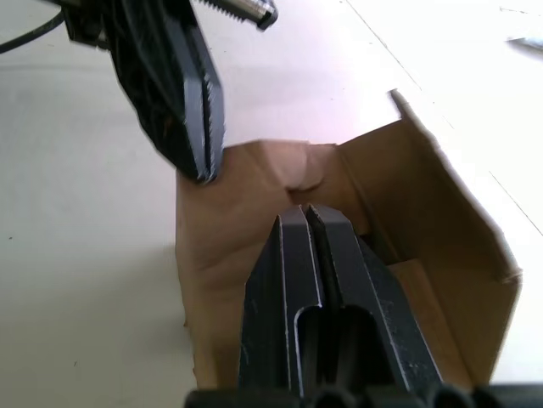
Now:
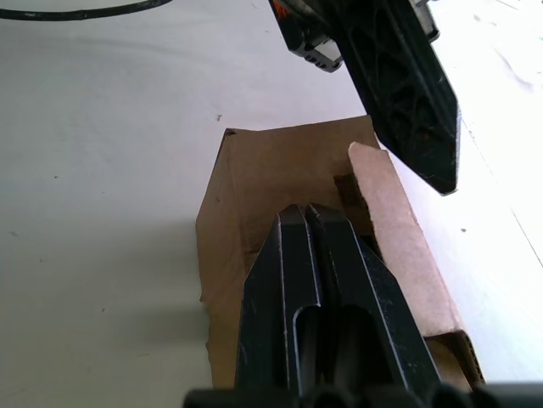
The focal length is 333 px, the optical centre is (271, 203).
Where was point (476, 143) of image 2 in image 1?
[433, 117]
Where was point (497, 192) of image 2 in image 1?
[461, 162]
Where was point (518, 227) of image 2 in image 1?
[487, 192]
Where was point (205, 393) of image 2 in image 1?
on the gripper
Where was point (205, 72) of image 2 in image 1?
hidden
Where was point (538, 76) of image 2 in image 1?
[485, 38]
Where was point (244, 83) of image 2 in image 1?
hidden
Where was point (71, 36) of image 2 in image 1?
[6, 101]
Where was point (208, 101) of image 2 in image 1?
hidden
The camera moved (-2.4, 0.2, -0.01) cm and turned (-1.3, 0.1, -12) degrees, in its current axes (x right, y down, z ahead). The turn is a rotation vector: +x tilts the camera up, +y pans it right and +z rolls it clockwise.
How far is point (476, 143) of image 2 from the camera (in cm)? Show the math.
Match in image 1: (433, 117)
Lens distortion: small
Corrected for the turn = (433, 117) rotated by (1.3, -0.1, 12) degrees = (448, 145)
Shift in x = 448 − 476 = -28 px
Pixels from centre = 448 − 271 = 177 px
Depth = (focal length × move right − pixels from centre × move ahead) / shift = (333 × (-2.4) − 177 × (-0.01)) / (-28) = (-799.2 − (-1.77)) / (-28) = -797.43 / (-28) = 28.5 cm
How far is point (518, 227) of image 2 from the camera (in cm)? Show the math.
Match in image 1: (487, 192)
Lens distortion: small
Corrected for the turn = (487, 192) rotated by (1.3, -0.1, 12) degrees = (484, 230)
Shift in x = 484 − 518 = -34 px
Pixels from centre = 484 − 271 = 213 px
Depth = (focal length × move right − pixels from centre × move ahead) / shift = (333 × (-2.4) − 213 × (-0.01)) / (-34) = (-799.2 − (-2.13)) / (-34) = -797.07 / (-34) = 23.4 cm
